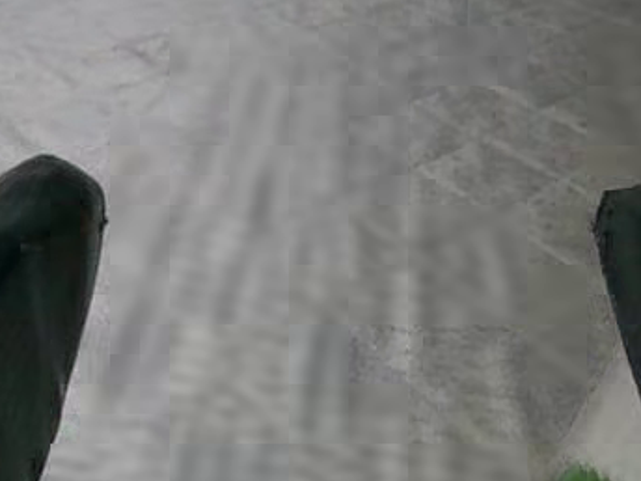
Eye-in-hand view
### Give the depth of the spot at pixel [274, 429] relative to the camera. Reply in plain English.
About 20 inches.

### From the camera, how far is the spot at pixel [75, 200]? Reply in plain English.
Roughly 3 inches from the viewpoint.

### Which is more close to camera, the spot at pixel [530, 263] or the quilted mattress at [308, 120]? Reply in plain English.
The spot at pixel [530, 263] is nearer.

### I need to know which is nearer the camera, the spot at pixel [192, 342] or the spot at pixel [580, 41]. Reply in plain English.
The spot at pixel [192, 342], I think.

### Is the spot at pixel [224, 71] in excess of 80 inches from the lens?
no

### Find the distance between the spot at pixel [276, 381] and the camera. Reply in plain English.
It's about 21 inches away.

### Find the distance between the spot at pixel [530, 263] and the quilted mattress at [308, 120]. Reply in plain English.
Somewhere around 11 inches.

